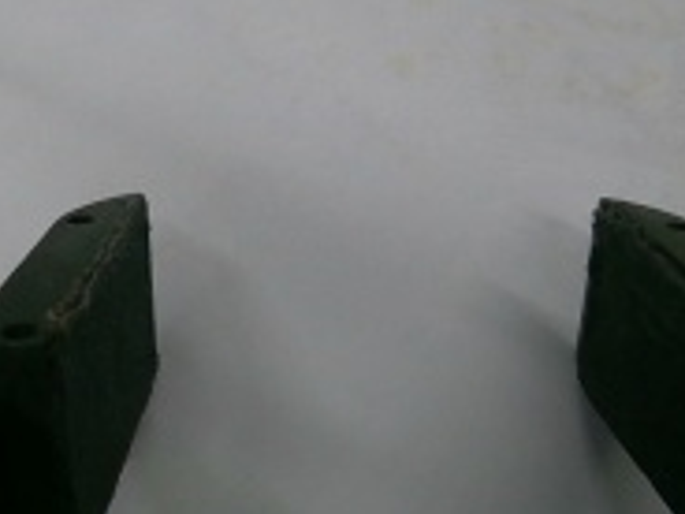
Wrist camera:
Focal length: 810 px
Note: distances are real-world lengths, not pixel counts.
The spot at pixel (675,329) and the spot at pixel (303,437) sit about 2.0 inches from each other.
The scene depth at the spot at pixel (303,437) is 4.3 inches.
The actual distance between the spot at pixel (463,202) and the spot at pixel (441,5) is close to 1.6 inches.
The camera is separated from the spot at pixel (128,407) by 3.3 inches.
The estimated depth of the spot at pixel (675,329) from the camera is 3.1 inches.
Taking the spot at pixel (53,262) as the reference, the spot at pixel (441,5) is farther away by 2.6 inches.
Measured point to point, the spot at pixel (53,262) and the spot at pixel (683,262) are 2.4 inches apart.
